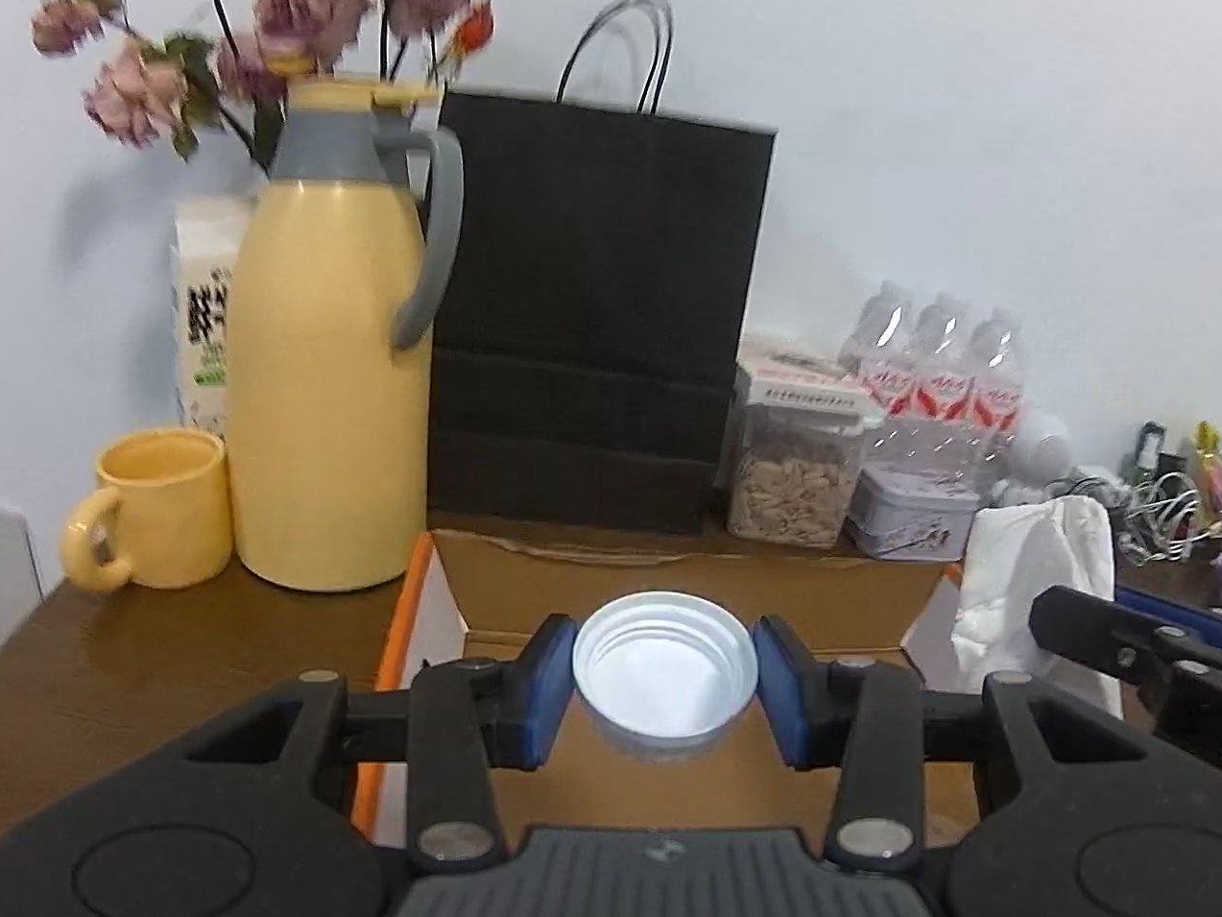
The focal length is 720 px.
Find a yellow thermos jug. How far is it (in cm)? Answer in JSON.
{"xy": [338, 389], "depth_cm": 38.1}
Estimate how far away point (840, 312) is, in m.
0.666
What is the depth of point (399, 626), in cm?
29.0
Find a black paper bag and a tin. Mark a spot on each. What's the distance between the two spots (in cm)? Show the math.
Black paper bag: at (595, 330), depth ~ 53.6 cm
Tin: at (910, 510), depth ~ 59.5 cm
Gap in the image plane ~ 29.9 cm
Depth gap = 59.5 - 53.6 = 5.9 cm
Straight-line distance = sqrt(gap in the image plane**2 + depth gap**2) = sqrt(29.9**2 + 5.9**2) = 30.5 cm
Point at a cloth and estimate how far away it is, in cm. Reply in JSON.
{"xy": [1037, 573], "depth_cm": 20.1}
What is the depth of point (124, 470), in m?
0.385
